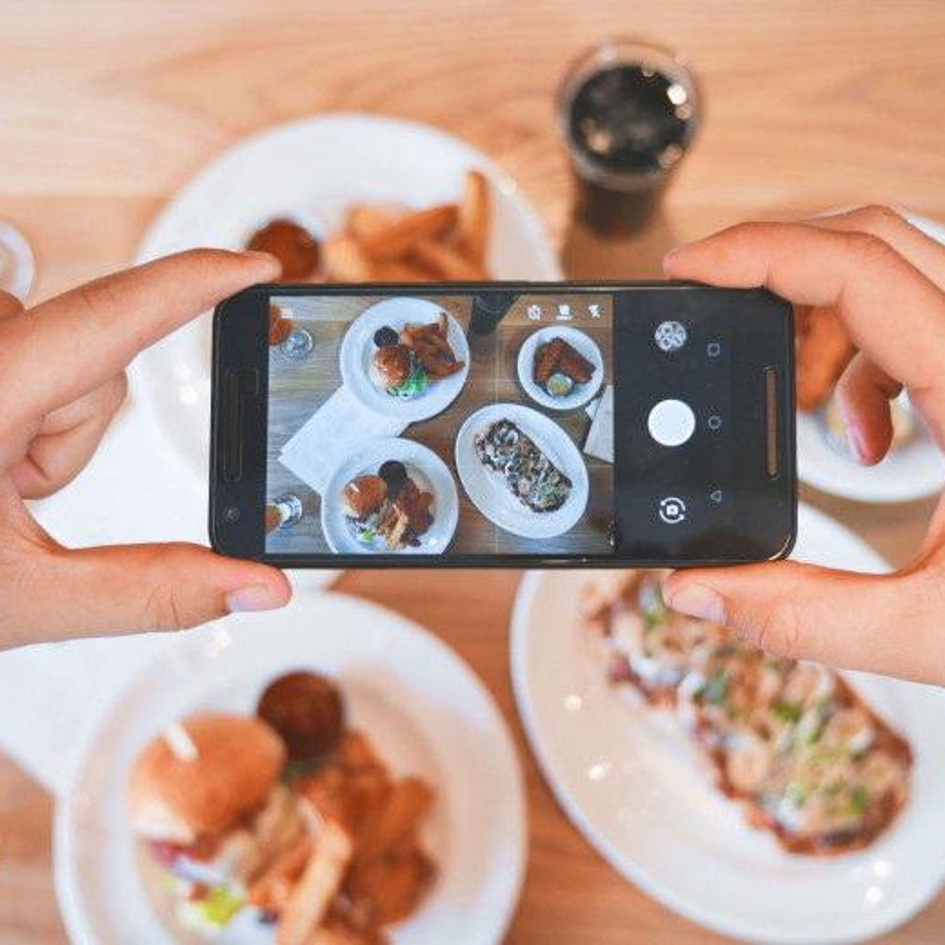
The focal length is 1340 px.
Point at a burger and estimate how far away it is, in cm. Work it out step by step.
Position in the image: (215, 811)
Edge pixels: (215, 713), (215, 933)
Size in the image = 933 − 713 = 220 px
Physical size ≈ 11.8 cm
Distance = focal length × physical size / size in the image = 1340 × 11.8 / 220 = 71.9 cm
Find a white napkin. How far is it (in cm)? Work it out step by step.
Position in the image: (89, 671)
Edge pixels: (13, 755), (162, 435)
Size in the image = √((162 − 13)² + (755 − 435)²) = 353 px
Physical size ≈ 19.9 cm
Distance = focal length × physical size / size in the image = 1340 × 19.9 / 353 = 75.5 cm
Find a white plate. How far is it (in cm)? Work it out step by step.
Position in the image: (311, 195)
Edge pixels: (129, 373), (464, 144)
Size in the image = √((464 − 129)² + (373 − 144)²) = 406 px
Physical size ≈ 23.0 cm
Distance = focal length × physical size / size in the image = 1340 × 23.0 / 406 = 75.9 cm
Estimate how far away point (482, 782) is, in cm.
73.5
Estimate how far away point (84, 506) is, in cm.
76.0
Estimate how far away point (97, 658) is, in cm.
76.0
